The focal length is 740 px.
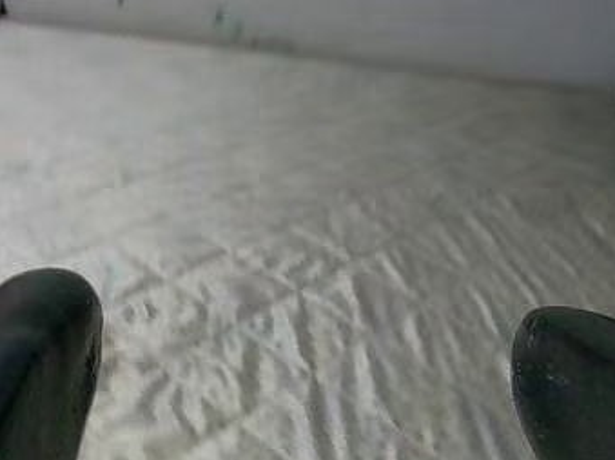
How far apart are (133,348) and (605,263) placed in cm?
61.8

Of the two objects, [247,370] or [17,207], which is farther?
[17,207]

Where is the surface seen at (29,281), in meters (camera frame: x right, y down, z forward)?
(-0.036, 0.007, 0.092)

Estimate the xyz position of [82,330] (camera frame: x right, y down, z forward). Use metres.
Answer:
(-0.029, 0.013, 0.092)

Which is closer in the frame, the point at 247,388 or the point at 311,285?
the point at 247,388

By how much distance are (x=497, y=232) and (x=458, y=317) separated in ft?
0.715

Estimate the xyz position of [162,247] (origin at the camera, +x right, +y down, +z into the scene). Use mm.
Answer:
(-162, 20, 809)

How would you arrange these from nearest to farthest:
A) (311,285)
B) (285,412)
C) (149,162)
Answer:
(285,412) < (311,285) < (149,162)

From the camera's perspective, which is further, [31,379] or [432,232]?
[432,232]

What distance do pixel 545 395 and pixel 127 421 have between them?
1.767ft

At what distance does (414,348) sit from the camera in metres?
0.736

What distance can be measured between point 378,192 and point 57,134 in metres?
0.444

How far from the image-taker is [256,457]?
1.896 feet

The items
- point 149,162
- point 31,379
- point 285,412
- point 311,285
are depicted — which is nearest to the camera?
point 31,379

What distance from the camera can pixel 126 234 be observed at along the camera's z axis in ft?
2.684

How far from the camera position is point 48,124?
40.18 inches

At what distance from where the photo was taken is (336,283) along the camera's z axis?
2.658 ft

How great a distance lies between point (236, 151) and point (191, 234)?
23.8cm

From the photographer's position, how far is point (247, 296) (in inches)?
29.95

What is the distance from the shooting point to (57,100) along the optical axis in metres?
1.090

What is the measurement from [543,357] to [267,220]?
80.6 centimetres

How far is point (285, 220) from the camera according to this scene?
906 millimetres

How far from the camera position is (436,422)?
649 millimetres
